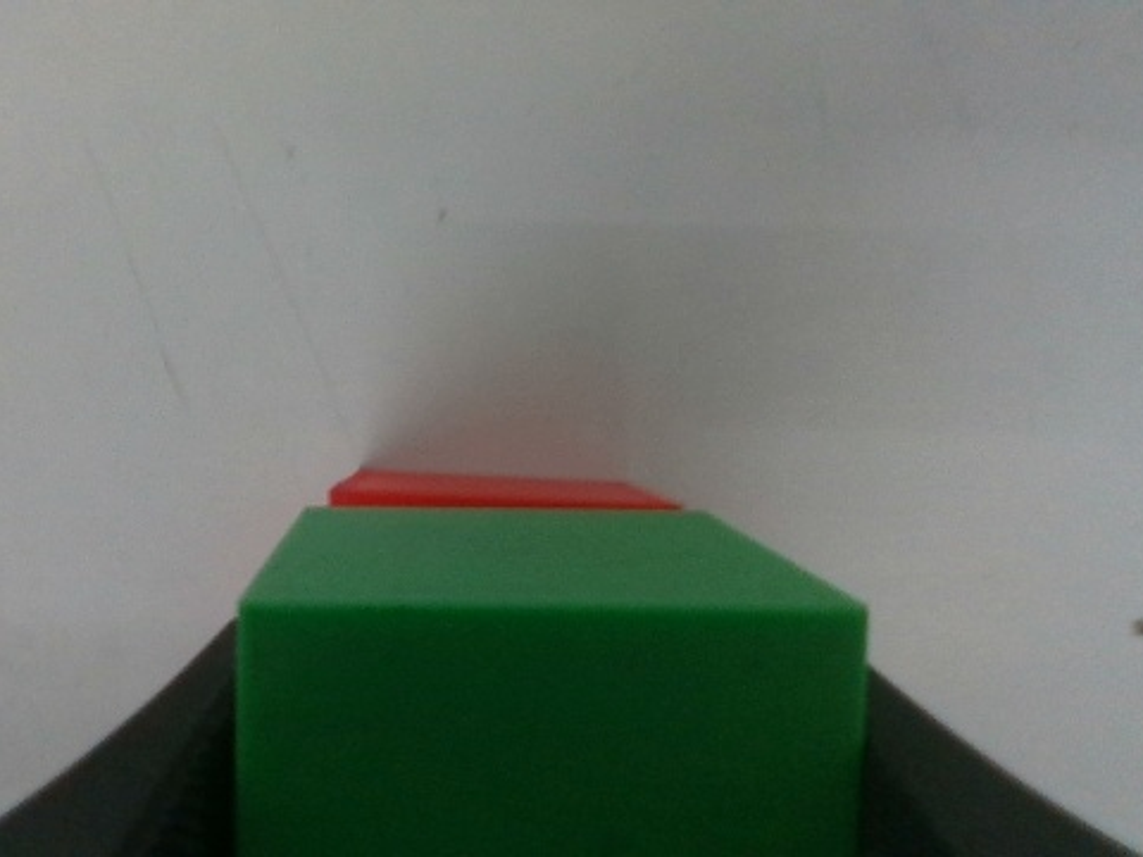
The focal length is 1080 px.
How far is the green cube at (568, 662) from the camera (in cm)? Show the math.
Physical size ≈ 5.6 cm
Edge pixels: (236, 662), (865, 662)
Apparent size = 865 - 236 = 629 px
Depth = focal length × physical size / apparent size = 1080 × 5.6 / 629 = 9.6 cm
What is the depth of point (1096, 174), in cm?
19.8
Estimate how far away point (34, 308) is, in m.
0.196
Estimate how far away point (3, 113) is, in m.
0.195
